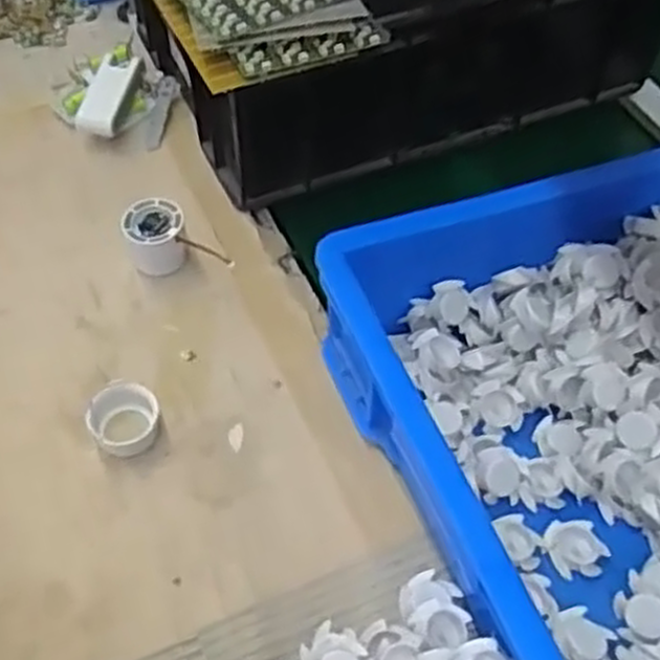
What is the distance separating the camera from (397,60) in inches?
28.95

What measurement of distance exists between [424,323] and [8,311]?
1.156ft

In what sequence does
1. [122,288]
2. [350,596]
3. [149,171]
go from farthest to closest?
[149,171] → [122,288] → [350,596]

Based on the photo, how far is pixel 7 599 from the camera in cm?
55.6

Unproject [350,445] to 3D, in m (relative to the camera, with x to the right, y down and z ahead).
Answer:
(0.014, 0.087, 0.638)

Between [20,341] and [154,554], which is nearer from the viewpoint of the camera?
[154,554]

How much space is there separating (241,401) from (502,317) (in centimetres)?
21.3

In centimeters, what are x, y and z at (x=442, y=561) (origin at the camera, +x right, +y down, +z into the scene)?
(7.5, 15.7, 58.5)

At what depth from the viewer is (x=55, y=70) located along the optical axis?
90.1 centimetres

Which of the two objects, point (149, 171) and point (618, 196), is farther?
point (149, 171)

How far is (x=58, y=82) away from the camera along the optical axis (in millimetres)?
886

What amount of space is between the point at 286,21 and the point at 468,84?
24.0cm

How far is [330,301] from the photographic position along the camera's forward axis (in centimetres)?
64.2

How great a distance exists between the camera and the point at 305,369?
26.62 inches

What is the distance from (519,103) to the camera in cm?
85.1

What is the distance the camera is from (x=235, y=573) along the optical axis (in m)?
0.580

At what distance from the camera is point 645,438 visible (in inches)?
23.74

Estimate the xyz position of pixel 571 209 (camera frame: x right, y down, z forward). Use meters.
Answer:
(0.184, -0.093, 0.665)

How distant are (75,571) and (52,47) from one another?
2.039ft

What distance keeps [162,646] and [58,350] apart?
259 mm

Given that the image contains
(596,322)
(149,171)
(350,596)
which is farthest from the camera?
(149,171)

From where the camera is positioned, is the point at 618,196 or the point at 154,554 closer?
the point at 154,554

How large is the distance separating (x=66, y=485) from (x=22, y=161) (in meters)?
0.367
